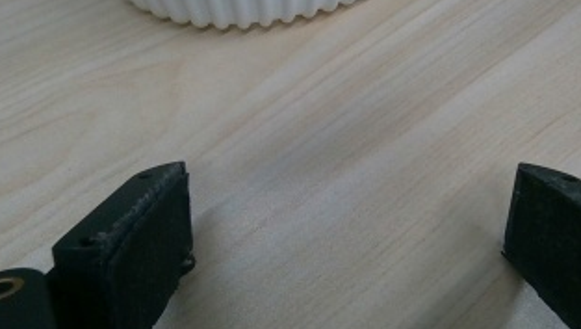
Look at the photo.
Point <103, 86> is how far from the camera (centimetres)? 13.7 centimeters
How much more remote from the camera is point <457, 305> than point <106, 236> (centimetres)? 3.4 centimeters
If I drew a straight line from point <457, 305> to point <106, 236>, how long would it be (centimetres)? 8.2 centimeters
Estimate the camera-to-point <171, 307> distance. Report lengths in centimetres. 10.4 centimeters
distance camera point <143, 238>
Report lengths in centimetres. 7.3 centimeters
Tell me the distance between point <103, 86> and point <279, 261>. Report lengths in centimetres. 8.4 centimeters
